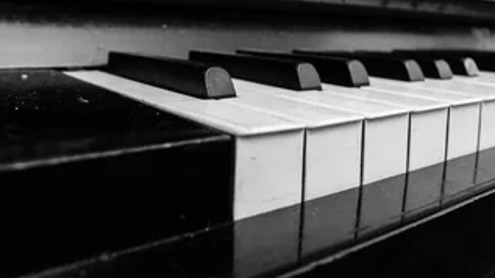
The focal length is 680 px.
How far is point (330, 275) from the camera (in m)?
0.172
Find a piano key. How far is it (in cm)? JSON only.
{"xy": [249, 133], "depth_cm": 17.6}
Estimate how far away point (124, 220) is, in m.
0.160
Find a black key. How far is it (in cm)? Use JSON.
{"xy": [264, 69], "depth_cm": 26.2}
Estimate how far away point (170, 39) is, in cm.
31.6
